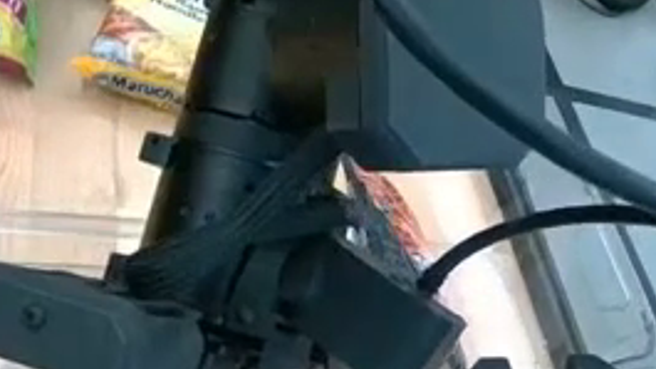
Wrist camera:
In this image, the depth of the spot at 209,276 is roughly 25 centimetres.
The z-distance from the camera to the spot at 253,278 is 25 centimetres.
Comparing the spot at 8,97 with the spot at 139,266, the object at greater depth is the spot at 8,97.
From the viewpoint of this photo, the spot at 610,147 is 236 centimetres away.
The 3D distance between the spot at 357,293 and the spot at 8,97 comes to 36 centimetres.
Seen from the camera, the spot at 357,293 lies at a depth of 26 centimetres.
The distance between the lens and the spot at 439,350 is 25 centimetres.
